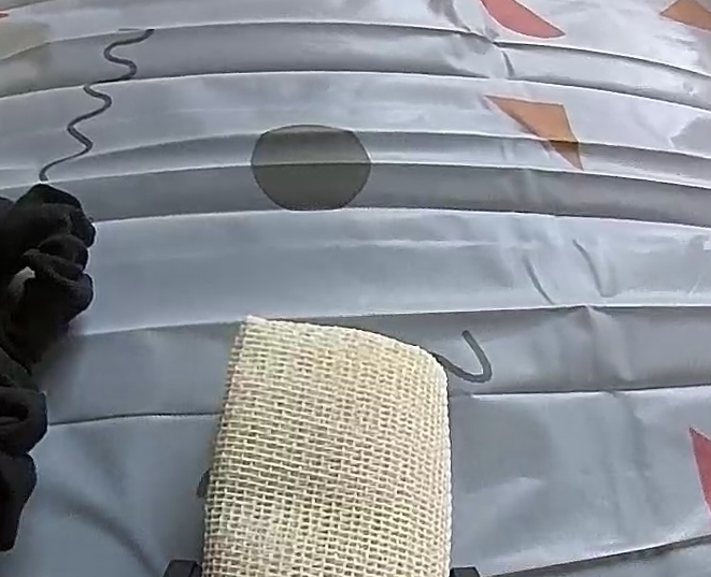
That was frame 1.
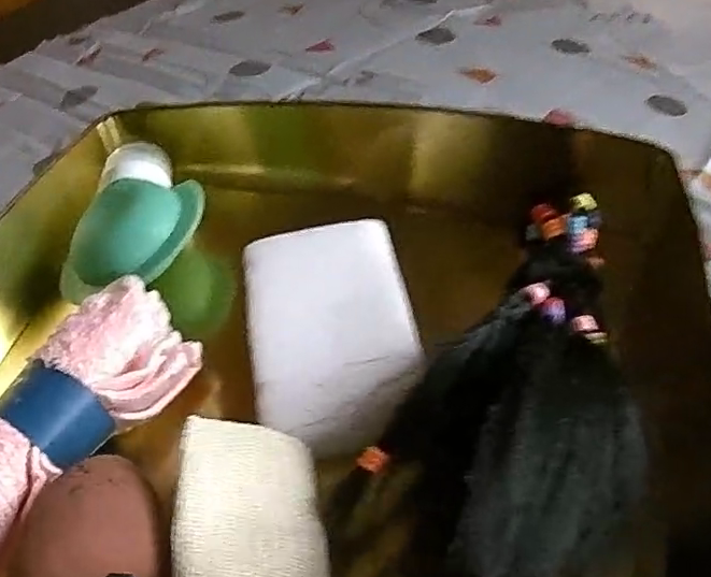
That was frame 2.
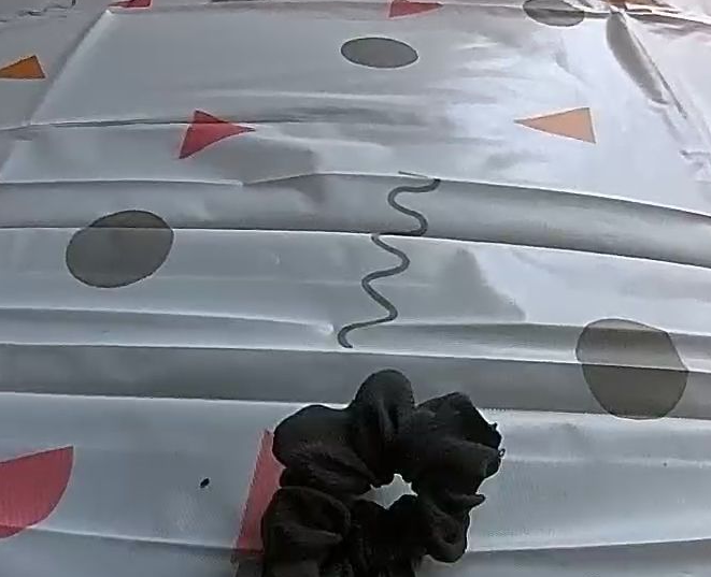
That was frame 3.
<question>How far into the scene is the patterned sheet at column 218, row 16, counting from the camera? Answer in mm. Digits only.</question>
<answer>289</answer>
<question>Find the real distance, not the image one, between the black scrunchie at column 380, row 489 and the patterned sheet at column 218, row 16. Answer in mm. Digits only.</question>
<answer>246</answer>
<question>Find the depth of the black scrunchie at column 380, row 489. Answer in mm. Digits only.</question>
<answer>122</answer>
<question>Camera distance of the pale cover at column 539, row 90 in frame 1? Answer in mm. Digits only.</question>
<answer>203</answer>
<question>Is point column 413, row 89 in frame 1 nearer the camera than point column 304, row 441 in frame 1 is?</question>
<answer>No</answer>
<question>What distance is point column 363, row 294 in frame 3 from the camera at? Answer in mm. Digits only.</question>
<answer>166</answer>
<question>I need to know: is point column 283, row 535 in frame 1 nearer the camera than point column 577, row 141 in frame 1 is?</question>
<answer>Yes</answer>
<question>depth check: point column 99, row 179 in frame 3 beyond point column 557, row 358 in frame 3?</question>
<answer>Yes</answer>
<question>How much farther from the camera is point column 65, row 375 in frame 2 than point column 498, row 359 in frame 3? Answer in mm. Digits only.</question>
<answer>50</answer>
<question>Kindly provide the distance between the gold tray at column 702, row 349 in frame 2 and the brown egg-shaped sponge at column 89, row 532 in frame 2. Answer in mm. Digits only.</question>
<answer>185</answer>
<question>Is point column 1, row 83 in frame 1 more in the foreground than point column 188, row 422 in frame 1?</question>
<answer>No</answer>
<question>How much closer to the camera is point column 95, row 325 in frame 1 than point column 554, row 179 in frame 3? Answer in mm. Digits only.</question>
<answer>65</answer>
